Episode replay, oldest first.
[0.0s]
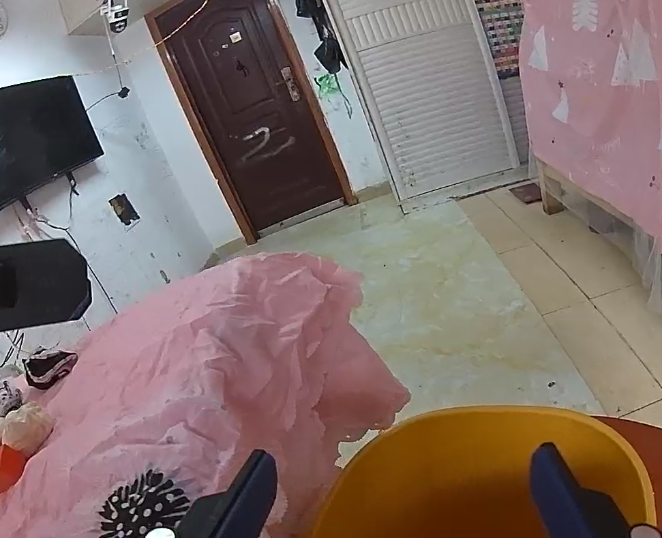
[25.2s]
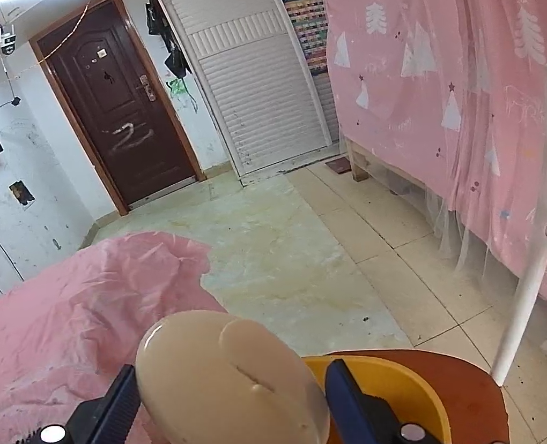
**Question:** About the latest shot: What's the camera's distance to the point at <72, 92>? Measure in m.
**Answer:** Approx. 2.44 m

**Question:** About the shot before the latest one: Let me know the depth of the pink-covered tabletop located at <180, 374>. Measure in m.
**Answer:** Approx. 0.25 m

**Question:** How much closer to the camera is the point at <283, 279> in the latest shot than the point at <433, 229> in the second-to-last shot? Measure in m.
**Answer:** 0.75 m

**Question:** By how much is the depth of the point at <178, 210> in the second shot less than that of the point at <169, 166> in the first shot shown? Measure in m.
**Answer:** 0.42 m

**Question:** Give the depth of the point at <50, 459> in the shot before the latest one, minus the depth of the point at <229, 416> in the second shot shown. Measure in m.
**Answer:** 0.13 m

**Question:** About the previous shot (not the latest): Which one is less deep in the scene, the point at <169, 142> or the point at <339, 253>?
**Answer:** The point at <339, 253>

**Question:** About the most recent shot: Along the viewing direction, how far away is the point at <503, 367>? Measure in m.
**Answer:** Approx. 0.38 m

